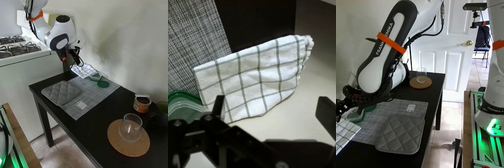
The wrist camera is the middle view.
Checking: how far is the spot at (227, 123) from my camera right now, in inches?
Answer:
14.0 inches
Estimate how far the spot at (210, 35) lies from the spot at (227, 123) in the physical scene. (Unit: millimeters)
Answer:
185 millimeters
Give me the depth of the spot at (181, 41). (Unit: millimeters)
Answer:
239 millimeters
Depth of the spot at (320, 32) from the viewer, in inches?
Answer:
19.7 inches
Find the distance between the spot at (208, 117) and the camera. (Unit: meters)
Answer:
0.114 meters
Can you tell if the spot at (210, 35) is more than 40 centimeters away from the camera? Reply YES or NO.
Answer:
NO
